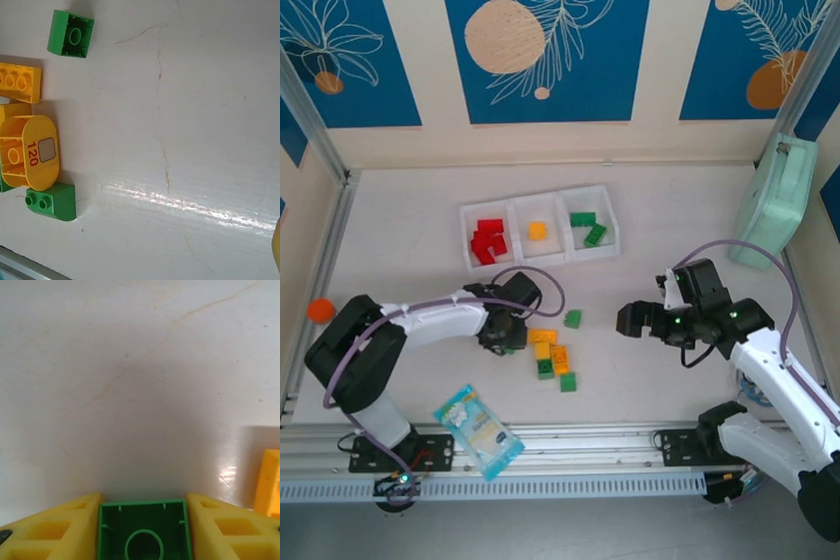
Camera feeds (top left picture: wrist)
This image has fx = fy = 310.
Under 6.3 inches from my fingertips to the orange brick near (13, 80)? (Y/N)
N
